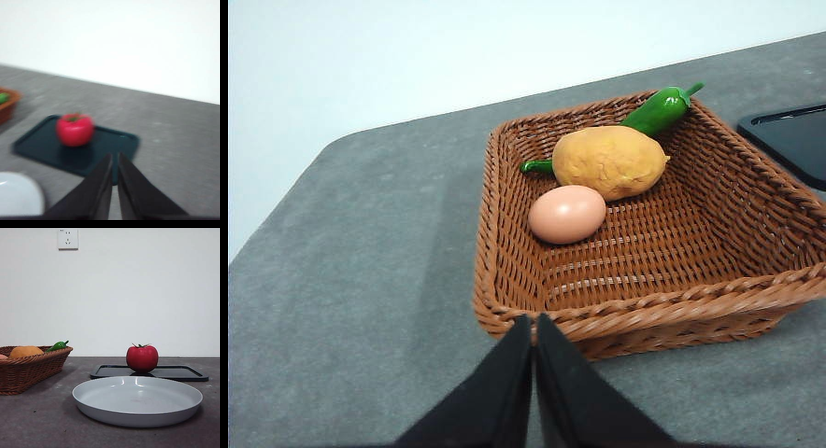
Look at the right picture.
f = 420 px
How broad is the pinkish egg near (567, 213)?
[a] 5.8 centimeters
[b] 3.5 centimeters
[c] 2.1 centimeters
a
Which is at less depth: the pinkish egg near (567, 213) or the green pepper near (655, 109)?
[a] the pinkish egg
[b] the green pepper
a
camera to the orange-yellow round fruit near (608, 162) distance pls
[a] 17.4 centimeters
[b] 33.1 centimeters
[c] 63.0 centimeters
b
